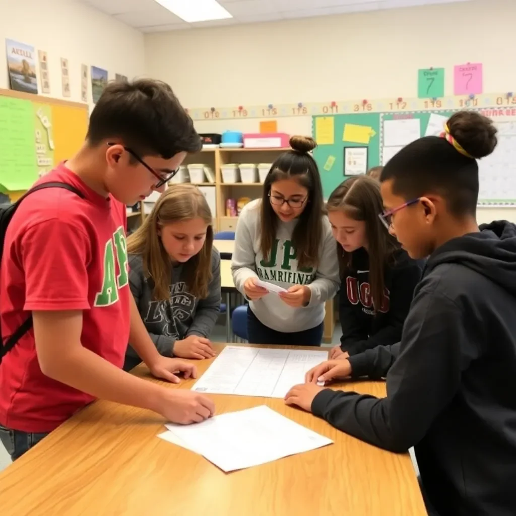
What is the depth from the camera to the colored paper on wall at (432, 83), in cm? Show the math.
Edges: (431, 67), (431, 98)
True span parallel to the image plane ≈ 28.5 cm
Span in pixels = 98 - 67 = 31 px
Focal length ≈ 500 px
Depth = focal length * true span / span in pixels = 500 * 28.5 / 31 = 459.7 cm
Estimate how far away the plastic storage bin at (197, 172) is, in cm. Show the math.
Edges: (196, 163), (196, 184)
True span parallel to the image plane ≈ 20.6 cm
Span in pixels = 184 - 163 = 21 px
Depth = focal length * true span / span in pixels = 500 * 20.6 / 21 = 490.5 cm
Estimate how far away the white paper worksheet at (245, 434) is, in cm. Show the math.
Edges: (160, 434), (331, 442)
True span parallel to the image plane ≈ 35.5 cm
Span in pixels = sqrt((331 - 160)^2 + (442 - 434)^2) = 171 px
Depth = focal length * true span / span in pixels = 500 * 35.5 / 171 = 103.8 cm
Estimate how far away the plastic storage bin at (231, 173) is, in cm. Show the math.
Edges: (230, 163), (230, 184)
True span parallel to the image plane ≈ 19.8 cm
Span in pixels = 184 - 163 = 21 px
Depth = focal length * true span / span in pixels = 500 * 19.8 / 21 = 471.4 cm
